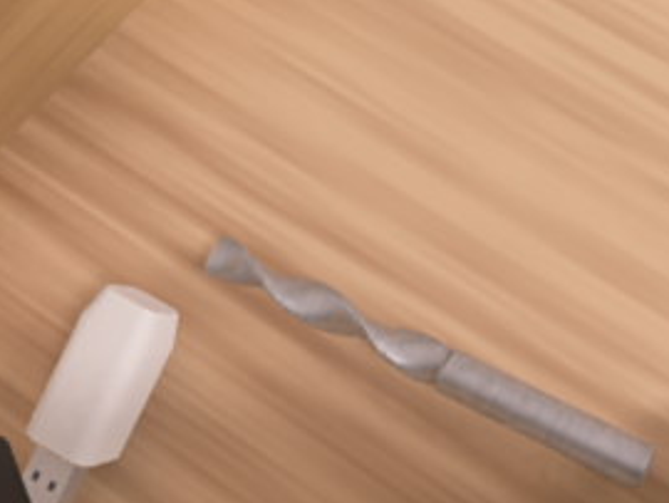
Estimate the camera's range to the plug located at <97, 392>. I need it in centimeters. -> About 13.2 cm from the camera.
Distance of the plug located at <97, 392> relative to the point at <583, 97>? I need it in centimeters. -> Approximately 9.5 cm.
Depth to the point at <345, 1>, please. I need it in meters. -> I'd estimate 0.139 m.
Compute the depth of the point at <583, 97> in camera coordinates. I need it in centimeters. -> It's roughly 12.5 cm from the lens.
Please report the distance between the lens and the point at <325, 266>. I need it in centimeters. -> It's 13.6 cm away.
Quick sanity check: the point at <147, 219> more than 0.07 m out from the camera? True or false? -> true
